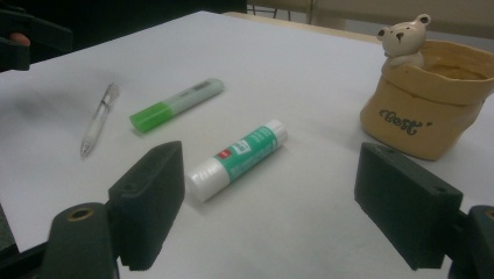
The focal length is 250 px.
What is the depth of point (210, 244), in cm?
17.2
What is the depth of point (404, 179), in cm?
7.2
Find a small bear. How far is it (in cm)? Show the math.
Pixel: (402, 37)
Edge pixels: (402, 22), (417, 65)
Size in the image = √((417 − 402)² + (65 − 22)²) = 46 px
Real size ≈ 3.3 cm
Depth = focal length × real size / size in the image = 250 × 3.3 / 46 = 17.9 cm
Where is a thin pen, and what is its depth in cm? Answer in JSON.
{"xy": [112, 92], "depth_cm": 33.3}
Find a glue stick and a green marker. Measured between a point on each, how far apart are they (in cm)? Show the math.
Glue stick: pixel (214, 173), depth ≈ 19.1 cm
Green marker: pixel (162, 112), depth ≈ 27.8 cm
Gap in the image plane ≈ 8.8 cm
Depth gap = 27.8 − 19.1 = 8.7 cm
Total distance = √(gap in the image plane² + depth gap²) = √(8.8² + 8.7²) = 12.4 cm
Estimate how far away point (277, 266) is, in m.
0.16
